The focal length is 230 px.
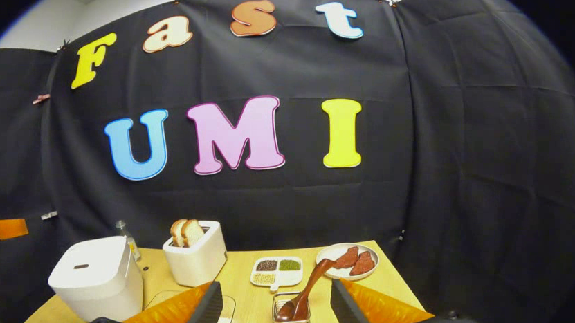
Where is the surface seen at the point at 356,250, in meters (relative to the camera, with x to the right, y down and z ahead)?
(0.239, 0.336, 0.665)

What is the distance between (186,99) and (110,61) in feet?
1.62

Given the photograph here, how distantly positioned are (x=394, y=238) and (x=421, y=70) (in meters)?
0.92

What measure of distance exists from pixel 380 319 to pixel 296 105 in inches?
32.23

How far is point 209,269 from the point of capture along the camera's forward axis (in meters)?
0.55

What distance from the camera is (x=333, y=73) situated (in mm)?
831

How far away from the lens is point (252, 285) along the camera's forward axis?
53.4 cm

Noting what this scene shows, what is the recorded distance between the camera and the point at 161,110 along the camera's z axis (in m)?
0.74

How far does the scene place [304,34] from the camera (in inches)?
31.54

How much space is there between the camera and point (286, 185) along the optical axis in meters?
0.84

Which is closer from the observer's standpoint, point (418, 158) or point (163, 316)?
point (163, 316)

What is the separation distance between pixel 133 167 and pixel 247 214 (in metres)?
0.53

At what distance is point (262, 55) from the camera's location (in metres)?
0.79

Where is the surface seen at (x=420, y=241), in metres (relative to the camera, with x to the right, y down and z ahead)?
(0.621, 0.393, 0.815)

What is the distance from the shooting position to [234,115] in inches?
31.32

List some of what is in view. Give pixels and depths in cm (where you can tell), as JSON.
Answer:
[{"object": "white rice cooker", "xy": [96, 273]}, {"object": "white toaster", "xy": [194, 256], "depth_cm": 50.3}, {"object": "wooden spoon", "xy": [311, 281], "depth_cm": 36.9}]

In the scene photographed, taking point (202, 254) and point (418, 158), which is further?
point (418, 158)
